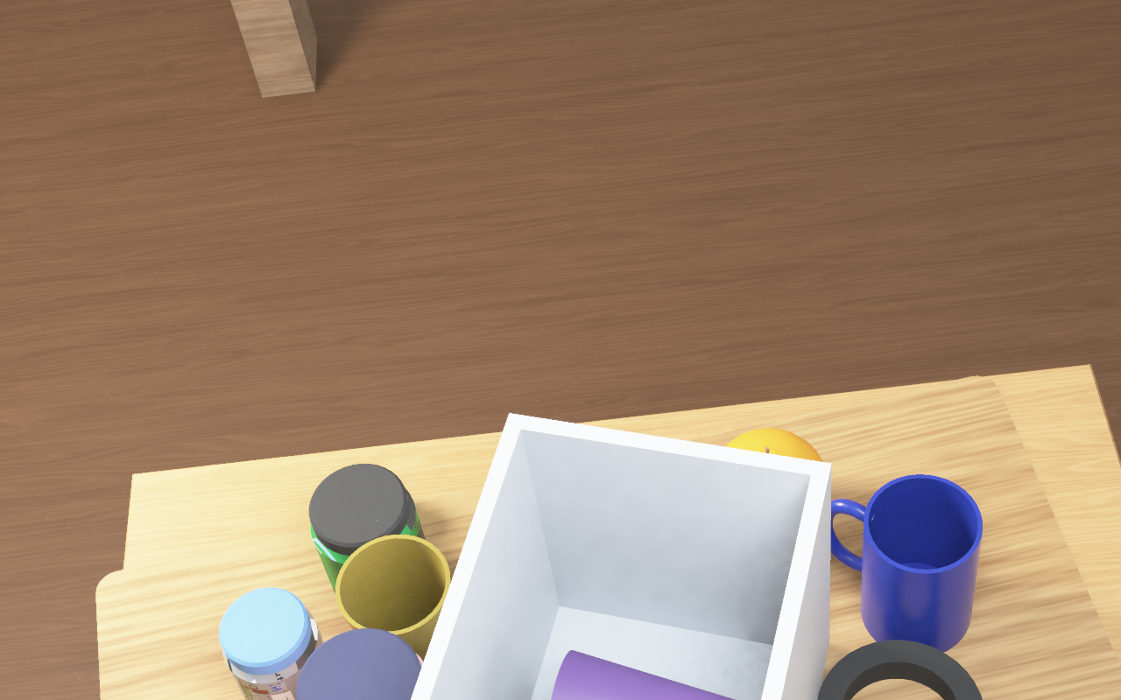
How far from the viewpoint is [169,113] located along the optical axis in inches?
112.47

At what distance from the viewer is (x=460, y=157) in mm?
2729

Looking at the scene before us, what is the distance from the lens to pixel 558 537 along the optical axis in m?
1.223

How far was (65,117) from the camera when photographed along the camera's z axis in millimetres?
2877

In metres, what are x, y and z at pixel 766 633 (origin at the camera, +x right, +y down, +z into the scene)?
(0.140, 0.192, 1.252)

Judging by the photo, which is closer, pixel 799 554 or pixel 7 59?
pixel 799 554

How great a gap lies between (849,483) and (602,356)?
1.146 metres

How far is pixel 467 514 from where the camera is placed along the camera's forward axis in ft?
4.460

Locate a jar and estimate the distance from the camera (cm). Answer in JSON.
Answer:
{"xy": [268, 642], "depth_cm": 120.0}

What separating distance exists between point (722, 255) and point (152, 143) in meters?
0.907

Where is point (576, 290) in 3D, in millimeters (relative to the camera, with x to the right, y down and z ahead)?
(22, -83, 2548)

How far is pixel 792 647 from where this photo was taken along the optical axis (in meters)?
1.018

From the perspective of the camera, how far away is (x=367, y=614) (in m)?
1.250

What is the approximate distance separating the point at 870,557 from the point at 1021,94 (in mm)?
1647

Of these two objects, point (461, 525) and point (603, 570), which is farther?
point (461, 525)

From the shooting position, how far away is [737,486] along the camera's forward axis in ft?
3.665

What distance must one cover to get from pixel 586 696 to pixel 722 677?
0.180 m

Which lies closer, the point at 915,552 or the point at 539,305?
the point at 915,552
